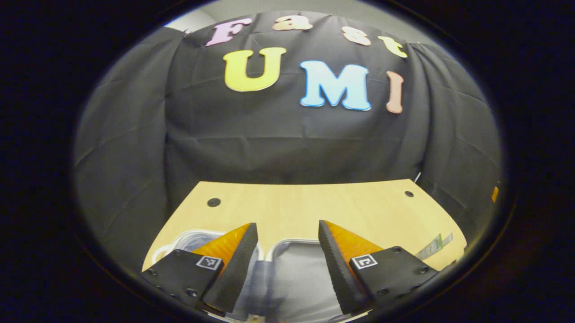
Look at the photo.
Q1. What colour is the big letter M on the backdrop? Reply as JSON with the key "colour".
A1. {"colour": "blue"}

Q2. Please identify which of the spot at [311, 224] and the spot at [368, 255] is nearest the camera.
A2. the spot at [368, 255]

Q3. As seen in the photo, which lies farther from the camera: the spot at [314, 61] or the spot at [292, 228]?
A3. the spot at [314, 61]

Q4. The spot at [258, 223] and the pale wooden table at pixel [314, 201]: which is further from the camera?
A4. the pale wooden table at pixel [314, 201]

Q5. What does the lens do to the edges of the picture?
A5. Dark, rounded fisheye border

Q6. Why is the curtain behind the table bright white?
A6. It isn't white; it's black or dark grey.

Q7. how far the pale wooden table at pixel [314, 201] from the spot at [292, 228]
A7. 0.173 m

